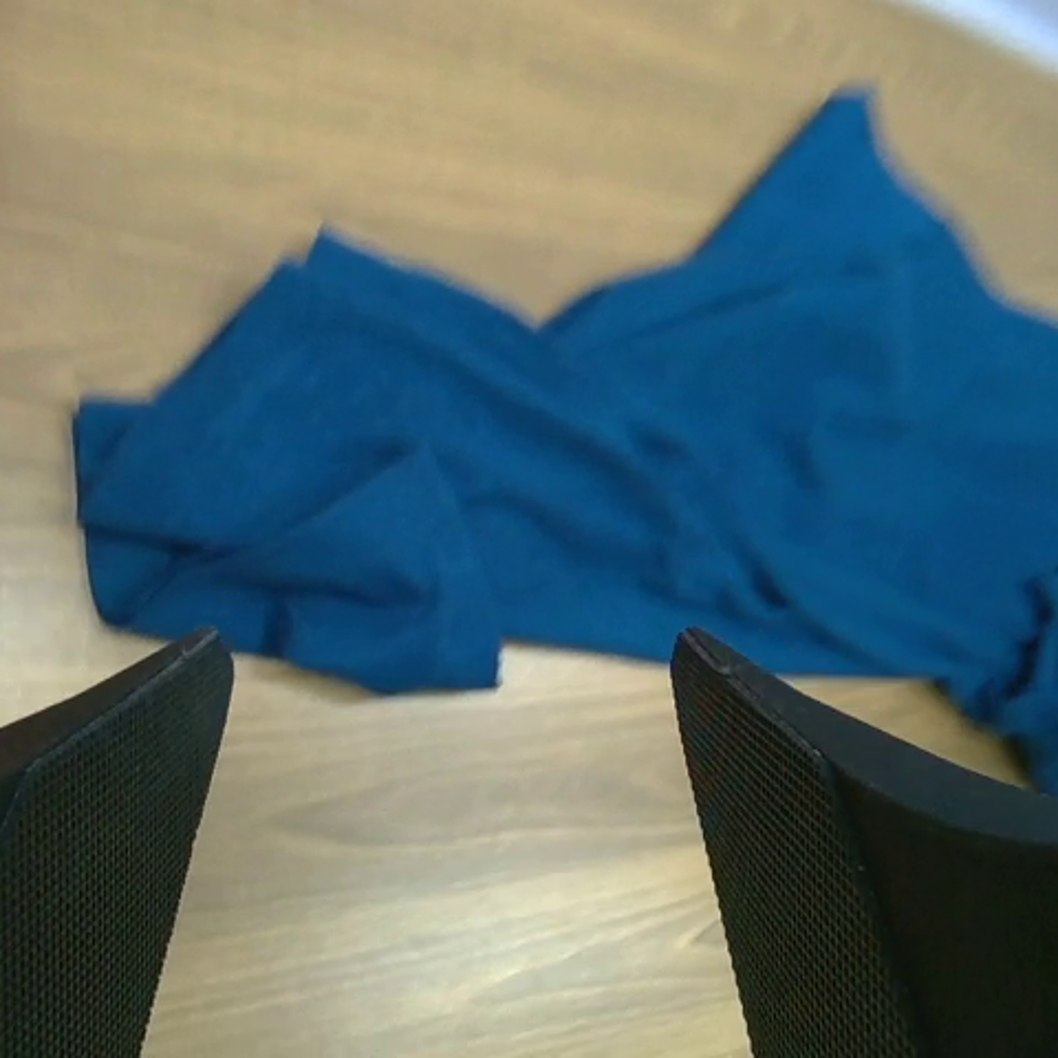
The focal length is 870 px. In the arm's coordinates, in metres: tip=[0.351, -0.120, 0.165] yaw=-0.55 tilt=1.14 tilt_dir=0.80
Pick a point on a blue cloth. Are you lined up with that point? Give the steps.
Blue cloth: at (792, 441)
Where the gripper would land if lowered straight down: (258, 687)
Error right in the picture ~ 0.233 m
Error up in the picture ~ 0.115 m
Picture right, in the arm's axes = (cos(yaw), sin(yaw)) = (cos(-0.55), sin(-0.55)) = (0.853, -0.523)
Picture up, in the arm's axes = (-sin(yaw), cos(yaw)) = (0.523, 0.853)
Move = error right * picture right + error up * picture up = 0.233 * (0.853, -0.523) + 0.115 * (0.523, 0.853) = (0.259, -0.024) m
Target = tip + move = (0.351, -0.120) + (0.259, -0.024) = (0.610, -0.144) m
Length of the move = sqrt(0.259**2 + (-0.024)**2) = 0.260 m
Lined up (within 0.02 m)? 0.260 >= 0.02, so no
